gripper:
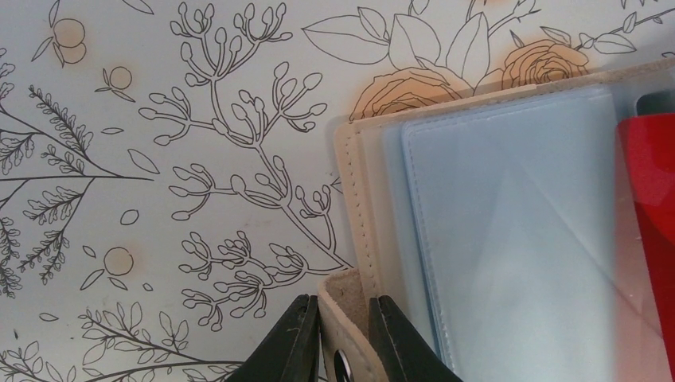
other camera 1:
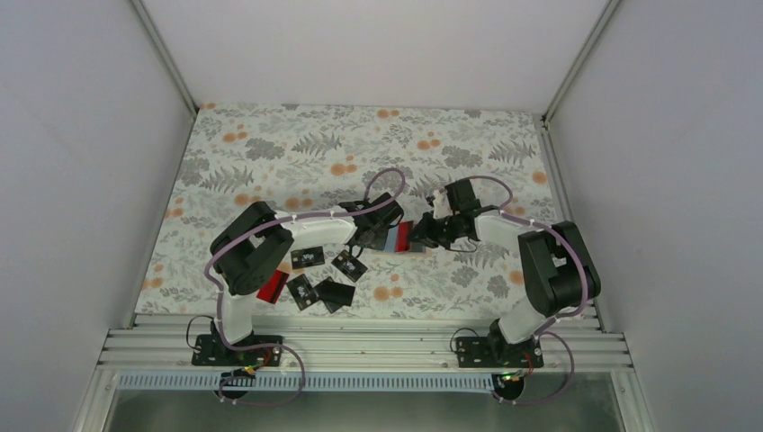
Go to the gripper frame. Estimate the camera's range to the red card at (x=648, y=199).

9 cm.

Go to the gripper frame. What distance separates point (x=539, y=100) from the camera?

It's roughly 9 cm from the lens.

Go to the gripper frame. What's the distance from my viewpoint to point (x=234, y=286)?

I'd estimate 10 cm.

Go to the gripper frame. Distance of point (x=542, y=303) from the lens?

Roughly 9 cm.

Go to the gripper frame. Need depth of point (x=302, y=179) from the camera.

Estimated at 10 cm.

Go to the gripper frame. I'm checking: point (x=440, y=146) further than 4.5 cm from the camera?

Yes.

